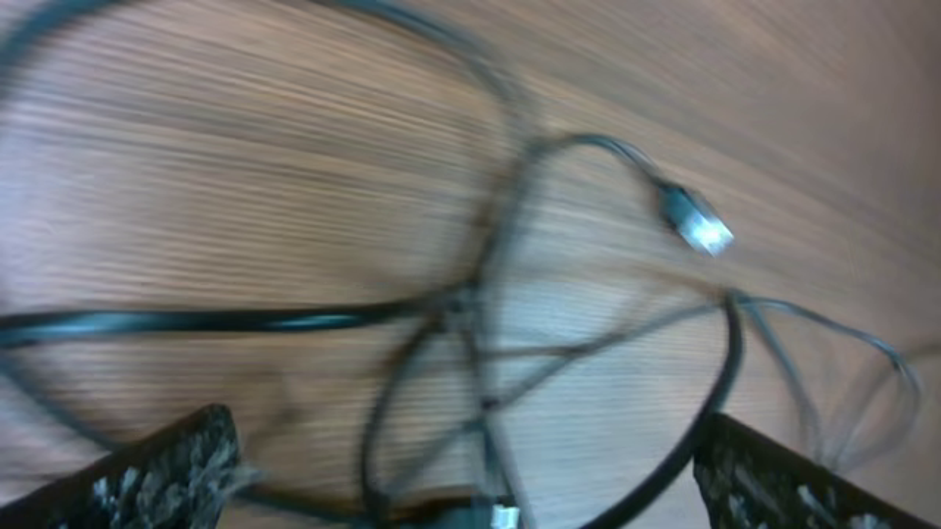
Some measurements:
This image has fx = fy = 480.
Question: Find the gripper displacement, left-right and up-down in the camera view, that aligns it with the plug seen at (687, 212). (Unit: centimeters) Roughly is fine. Reply in plain English.
Answer: In the wrist camera view, aligning the jaws with the plug seen at (687, 212) takes a move of 9 cm to the right and 1 cm up.

Question: What advance is still needed to bring the fingertips level with the plug seen at (687, 212), in centimeters? Roughly is fine. Reply in plain English.
Answer: The approach depth from the fingertips to the plug seen at (687, 212) is about 12 cm.

